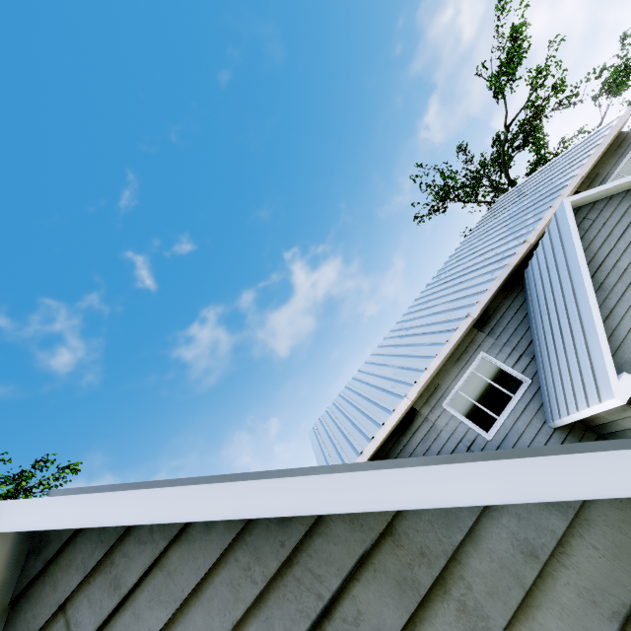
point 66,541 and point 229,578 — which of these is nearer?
point 229,578

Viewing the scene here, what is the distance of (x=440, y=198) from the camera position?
20.5m

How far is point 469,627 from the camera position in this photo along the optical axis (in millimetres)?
1194

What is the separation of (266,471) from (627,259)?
8116 mm

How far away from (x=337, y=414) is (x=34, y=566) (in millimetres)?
11458

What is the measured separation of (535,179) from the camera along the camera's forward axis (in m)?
13.2

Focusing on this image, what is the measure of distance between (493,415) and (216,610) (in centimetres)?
877

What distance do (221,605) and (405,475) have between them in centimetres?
110

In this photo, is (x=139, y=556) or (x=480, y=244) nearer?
(x=139, y=556)

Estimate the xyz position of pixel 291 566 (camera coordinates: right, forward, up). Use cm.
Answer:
(-11, 145, -116)

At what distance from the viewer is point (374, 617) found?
4.22 ft

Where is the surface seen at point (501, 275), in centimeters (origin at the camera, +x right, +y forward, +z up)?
(549, 931, 118)

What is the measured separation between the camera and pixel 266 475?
177 cm

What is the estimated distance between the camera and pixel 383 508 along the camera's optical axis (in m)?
1.19

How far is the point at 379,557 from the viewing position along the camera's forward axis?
1.37m

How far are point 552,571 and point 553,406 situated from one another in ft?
26.3

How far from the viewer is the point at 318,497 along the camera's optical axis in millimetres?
1266

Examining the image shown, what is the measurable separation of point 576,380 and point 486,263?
537 centimetres

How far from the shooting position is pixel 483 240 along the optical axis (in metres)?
13.4

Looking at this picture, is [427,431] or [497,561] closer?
[497,561]

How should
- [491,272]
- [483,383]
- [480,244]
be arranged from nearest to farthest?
[483,383] → [491,272] → [480,244]

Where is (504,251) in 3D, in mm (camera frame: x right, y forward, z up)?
(6190, 10344, 2085)

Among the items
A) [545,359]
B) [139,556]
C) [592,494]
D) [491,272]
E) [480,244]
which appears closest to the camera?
[592,494]
